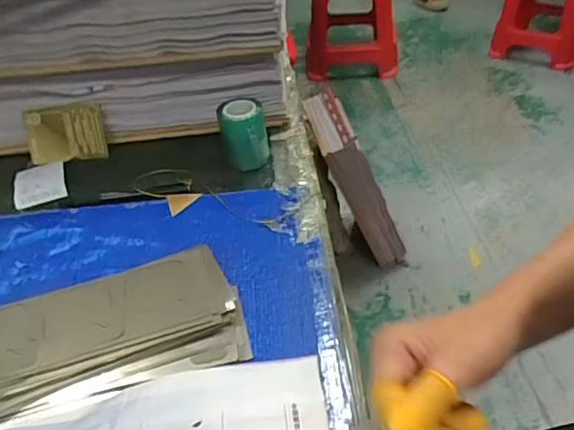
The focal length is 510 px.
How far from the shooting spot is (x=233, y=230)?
0.48m

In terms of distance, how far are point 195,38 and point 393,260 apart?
993 millimetres

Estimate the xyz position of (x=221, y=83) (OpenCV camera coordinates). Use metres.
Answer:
(-0.074, -0.148, 0.573)

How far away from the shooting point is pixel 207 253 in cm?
45.1

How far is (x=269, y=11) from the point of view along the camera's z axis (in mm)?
509

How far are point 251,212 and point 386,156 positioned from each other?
1252 millimetres

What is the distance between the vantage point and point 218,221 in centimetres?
49.7

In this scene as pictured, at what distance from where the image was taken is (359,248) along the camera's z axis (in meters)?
1.38

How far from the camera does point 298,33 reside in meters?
2.11

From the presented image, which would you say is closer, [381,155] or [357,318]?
[357,318]

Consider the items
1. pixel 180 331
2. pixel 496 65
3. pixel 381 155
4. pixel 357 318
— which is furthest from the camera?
pixel 496 65

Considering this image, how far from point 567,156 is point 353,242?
0.85 metres

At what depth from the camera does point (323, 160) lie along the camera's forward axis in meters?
1.14

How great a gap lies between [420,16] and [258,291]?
203.0cm

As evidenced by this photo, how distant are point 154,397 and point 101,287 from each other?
12.0 centimetres

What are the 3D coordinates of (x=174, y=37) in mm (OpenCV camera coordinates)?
(-115, -183, 525)

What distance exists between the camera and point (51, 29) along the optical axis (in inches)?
20.44

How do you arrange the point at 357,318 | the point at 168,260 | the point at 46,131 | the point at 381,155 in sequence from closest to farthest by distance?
the point at 168,260 → the point at 46,131 → the point at 357,318 → the point at 381,155

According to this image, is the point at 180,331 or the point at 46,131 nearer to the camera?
the point at 180,331

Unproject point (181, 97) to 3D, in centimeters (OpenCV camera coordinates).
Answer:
(-12.0, -13.5, 58.4)

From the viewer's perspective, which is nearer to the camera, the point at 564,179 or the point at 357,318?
the point at 357,318

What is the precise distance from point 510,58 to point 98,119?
1.87 m

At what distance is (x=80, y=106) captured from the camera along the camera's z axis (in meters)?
0.57
